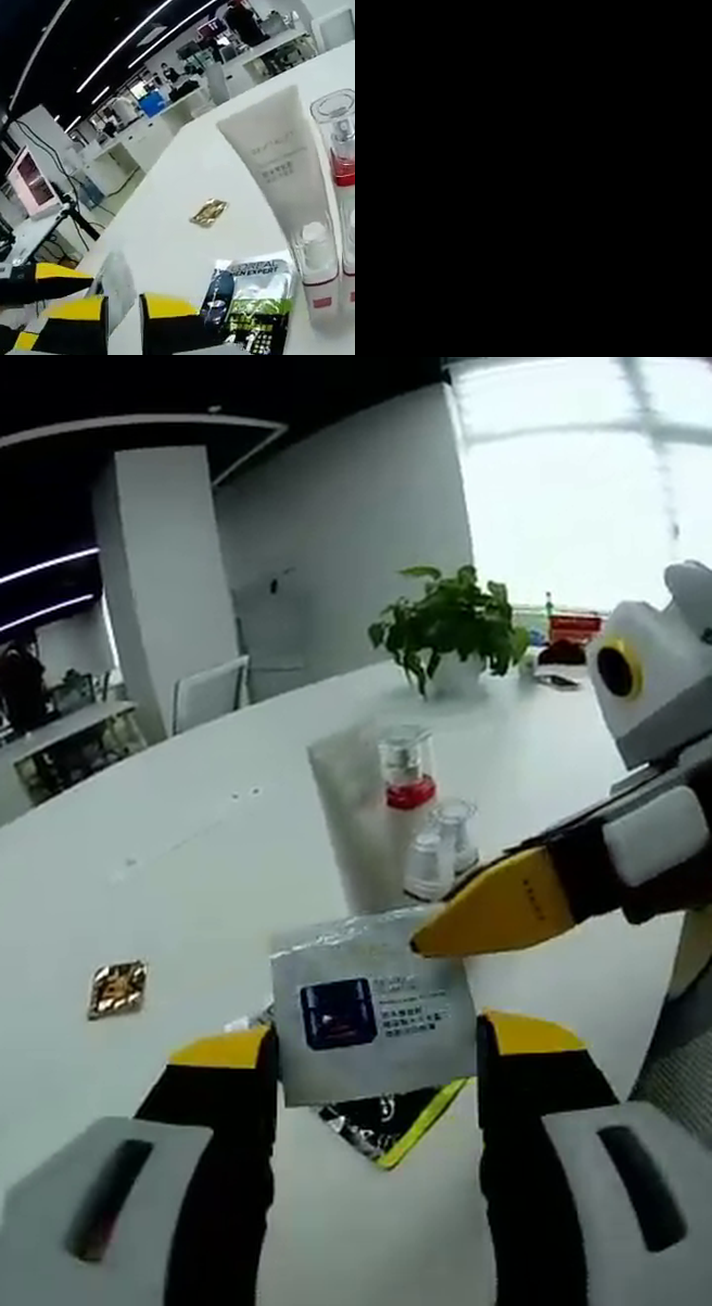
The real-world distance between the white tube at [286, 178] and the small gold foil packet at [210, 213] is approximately 28.7 cm.
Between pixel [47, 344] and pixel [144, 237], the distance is 45.4 cm.
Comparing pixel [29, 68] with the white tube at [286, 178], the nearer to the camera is the white tube at [286, 178].
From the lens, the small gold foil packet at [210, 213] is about 42.5 cm away.
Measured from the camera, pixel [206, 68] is 214.5 cm away.
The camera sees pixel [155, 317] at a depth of 7.8 cm.
